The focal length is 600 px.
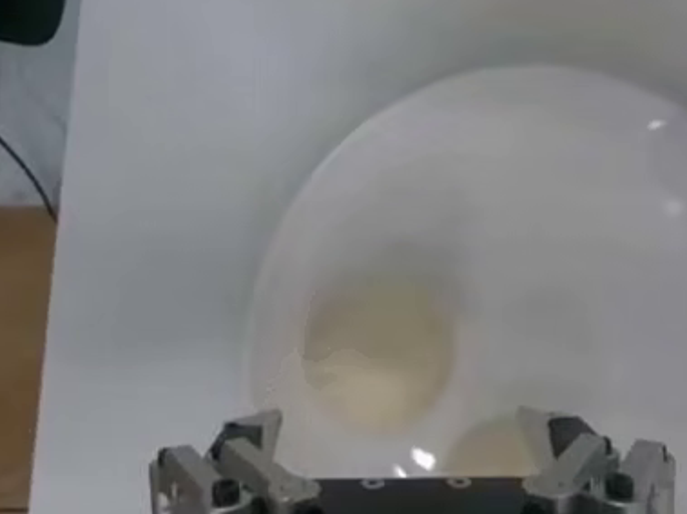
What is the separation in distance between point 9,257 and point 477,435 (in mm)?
1024

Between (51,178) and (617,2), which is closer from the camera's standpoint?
(617,2)

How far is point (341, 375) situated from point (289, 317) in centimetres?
4.2

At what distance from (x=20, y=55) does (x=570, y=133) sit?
78.5 cm

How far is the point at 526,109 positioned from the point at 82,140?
0.235 m

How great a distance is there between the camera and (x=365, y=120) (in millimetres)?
331

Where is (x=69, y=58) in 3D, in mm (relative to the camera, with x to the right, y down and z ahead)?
(-367, -266, 838)

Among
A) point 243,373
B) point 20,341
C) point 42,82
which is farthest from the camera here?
point 20,341

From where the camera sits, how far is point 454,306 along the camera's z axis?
32.6 centimetres

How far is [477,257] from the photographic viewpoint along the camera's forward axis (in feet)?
1.070

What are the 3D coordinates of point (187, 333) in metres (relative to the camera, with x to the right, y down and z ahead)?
(-0.083, 0.042, 0.327)

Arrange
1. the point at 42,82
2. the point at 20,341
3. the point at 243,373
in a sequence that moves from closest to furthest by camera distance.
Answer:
the point at 243,373 → the point at 42,82 → the point at 20,341

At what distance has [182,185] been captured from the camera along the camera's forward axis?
32.9 centimetres

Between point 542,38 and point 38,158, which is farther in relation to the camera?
point 38,158

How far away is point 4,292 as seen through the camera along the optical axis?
109.8 centimetres

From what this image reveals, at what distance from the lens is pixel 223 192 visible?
1.079ft

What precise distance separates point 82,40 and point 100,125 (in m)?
0.046

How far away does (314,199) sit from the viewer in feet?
1.008

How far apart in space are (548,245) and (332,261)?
0.394 ft

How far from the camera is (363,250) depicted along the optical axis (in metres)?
0.319

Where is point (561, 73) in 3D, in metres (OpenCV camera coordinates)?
(0.112, -0.094, 0.306)

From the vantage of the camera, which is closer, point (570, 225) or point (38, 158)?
point (570, 225)

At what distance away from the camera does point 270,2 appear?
0.331 metres
